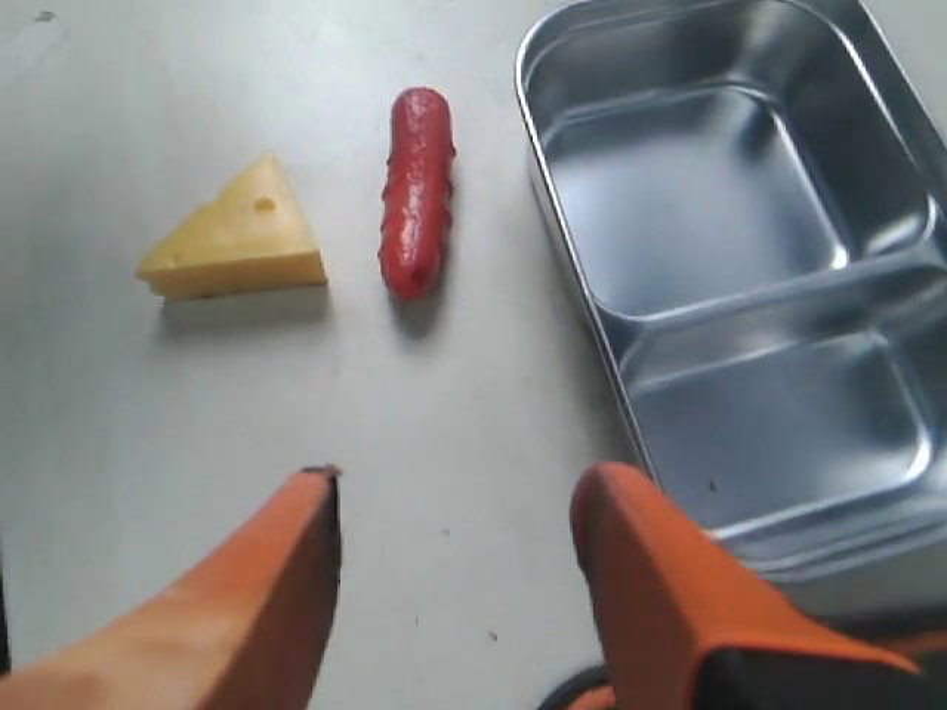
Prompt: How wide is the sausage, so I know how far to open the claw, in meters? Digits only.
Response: 0.030

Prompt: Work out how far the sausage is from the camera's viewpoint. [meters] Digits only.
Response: 0.303

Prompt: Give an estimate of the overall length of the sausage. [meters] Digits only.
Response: 0.097

